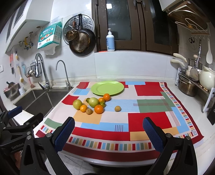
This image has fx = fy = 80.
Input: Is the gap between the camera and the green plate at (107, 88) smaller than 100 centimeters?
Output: Yes.
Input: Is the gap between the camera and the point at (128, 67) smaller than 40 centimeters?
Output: No.
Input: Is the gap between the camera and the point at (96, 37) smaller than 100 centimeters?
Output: Yes.
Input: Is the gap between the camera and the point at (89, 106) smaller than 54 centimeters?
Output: Yes.
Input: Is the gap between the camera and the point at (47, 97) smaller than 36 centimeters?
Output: No.
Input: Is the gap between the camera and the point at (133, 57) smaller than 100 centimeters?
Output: Yes.
